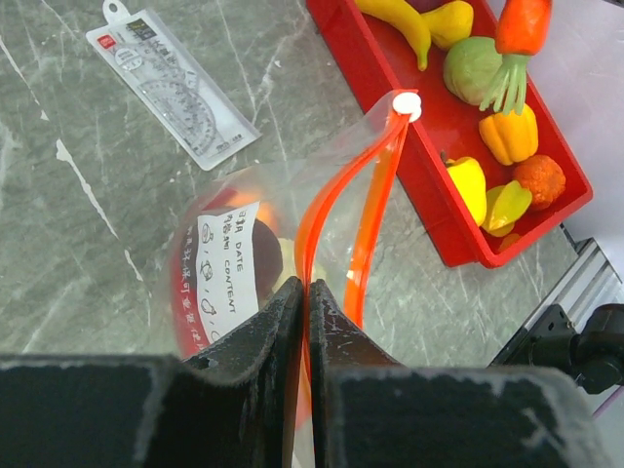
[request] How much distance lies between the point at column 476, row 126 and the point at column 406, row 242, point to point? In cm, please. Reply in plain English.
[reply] A string stretched from the point at column 476, row 126 to the point at column 406, row 242 would measure 25.9 centimeters.
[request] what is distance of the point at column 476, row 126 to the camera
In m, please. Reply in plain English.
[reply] Looking through the camera, the point at column 476, row 126 is about 0.643 meters away.
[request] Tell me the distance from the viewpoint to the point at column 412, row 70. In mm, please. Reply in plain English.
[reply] The camera is separated from the point at column 412, row 70 by 615 millimeters.
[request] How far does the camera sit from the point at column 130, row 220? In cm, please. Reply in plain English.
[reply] The point at column 130, row 220 lies at roughly 37.4 centimeters from the camera.
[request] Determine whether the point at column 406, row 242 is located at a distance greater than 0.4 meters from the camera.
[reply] Yes.
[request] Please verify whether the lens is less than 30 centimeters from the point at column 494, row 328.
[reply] No.
